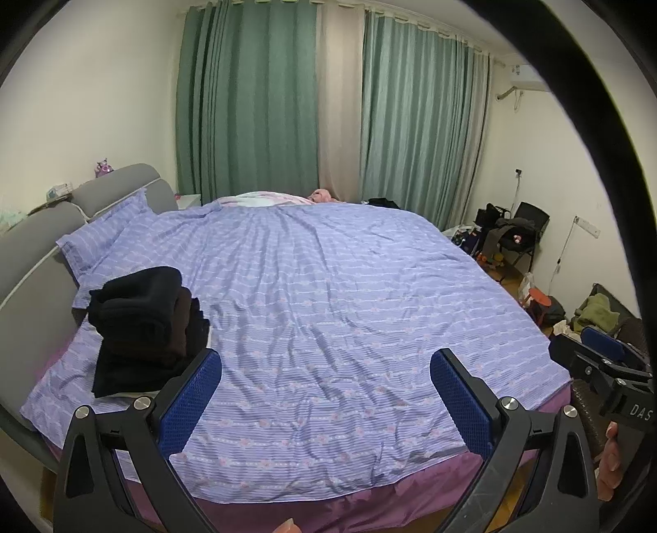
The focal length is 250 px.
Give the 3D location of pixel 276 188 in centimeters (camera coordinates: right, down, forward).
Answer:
(-47.9, -86.8, 232.5)

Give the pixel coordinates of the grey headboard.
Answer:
(37,246)

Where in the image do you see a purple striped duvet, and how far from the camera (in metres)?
(329, 295), 0.833 metres

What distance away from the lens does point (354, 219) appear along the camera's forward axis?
1495mm

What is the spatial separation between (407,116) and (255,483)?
8.967 ft

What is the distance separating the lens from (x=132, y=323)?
0.389 m

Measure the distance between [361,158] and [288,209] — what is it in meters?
1.116

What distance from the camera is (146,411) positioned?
0.062 metres

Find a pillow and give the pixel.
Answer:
(103,238)

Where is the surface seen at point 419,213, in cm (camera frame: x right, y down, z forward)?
(103.1, -70.6, 258.6)

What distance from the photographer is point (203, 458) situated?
0.363 m

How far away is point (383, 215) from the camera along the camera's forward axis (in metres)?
1.623

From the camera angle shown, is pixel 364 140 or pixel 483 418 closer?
pixel 483 418

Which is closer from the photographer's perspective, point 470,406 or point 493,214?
point 470,406

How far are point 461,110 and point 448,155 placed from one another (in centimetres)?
56.8

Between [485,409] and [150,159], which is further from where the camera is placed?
[150,159]

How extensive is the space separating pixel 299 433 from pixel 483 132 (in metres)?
3.168

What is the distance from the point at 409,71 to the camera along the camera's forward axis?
68.46 inches

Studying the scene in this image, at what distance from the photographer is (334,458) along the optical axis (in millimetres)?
416

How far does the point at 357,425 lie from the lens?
478mm
